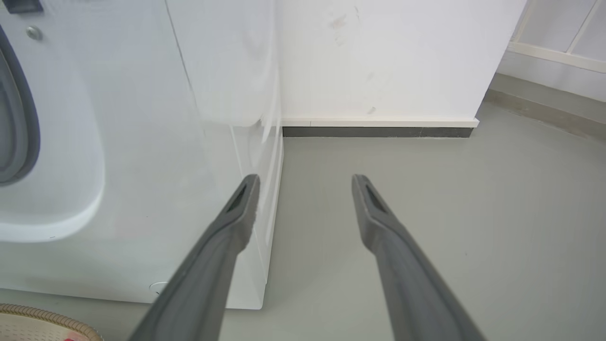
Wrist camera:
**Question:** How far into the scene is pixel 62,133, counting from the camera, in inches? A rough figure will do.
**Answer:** 8 in.

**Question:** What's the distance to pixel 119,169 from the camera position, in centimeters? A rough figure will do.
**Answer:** 19 cm.

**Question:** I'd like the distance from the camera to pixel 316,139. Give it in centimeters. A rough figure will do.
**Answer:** 85 cm.

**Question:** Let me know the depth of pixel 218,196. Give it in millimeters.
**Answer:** 211 mm.

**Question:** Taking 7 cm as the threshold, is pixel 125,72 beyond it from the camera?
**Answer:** Yes.

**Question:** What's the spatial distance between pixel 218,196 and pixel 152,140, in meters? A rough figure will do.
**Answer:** 0.07 m.

